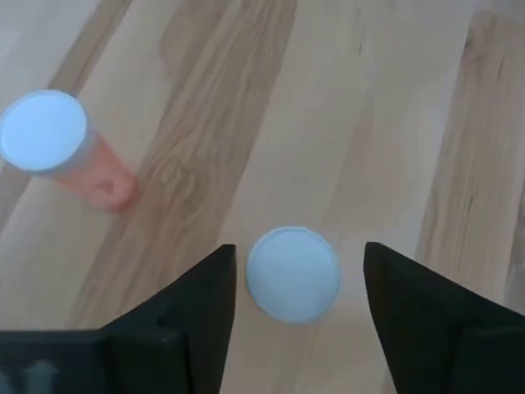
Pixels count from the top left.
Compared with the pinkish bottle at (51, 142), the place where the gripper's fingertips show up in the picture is lower.
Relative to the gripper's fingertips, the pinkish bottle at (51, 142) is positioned 70 mm left, 35 mm up and 5 mm forward.
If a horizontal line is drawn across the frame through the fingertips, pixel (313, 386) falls below it.
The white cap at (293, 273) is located 13 mm from the end effector's fingertips.
